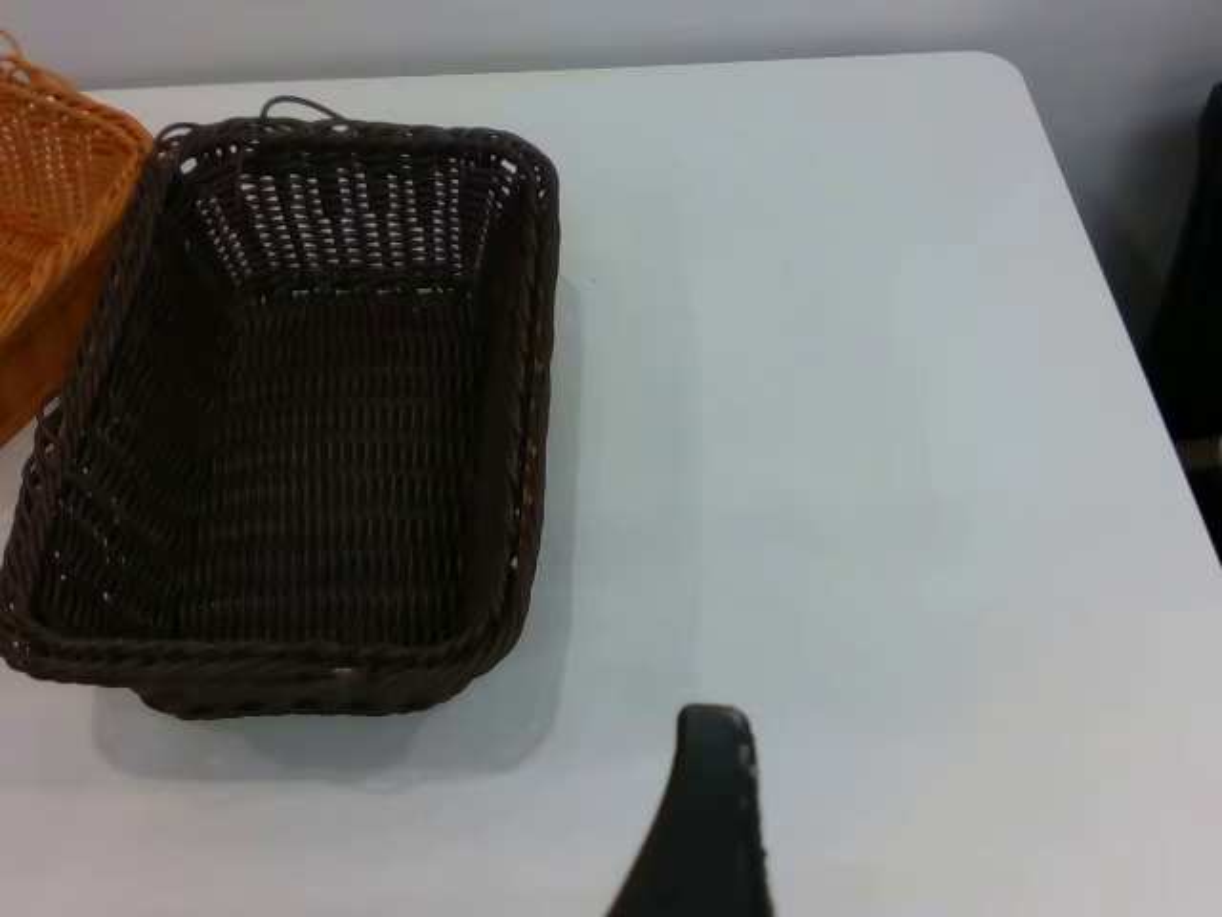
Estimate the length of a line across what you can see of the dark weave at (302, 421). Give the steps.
True size: about 19.4 cm
Opposite edges: (60, 406), (545, 436)
Apparent size = sqrt((545 - 60)^2 + (436 - 406)^2) = 486 px
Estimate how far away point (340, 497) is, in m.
0.537
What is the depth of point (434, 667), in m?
0.412
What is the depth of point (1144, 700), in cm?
48.6
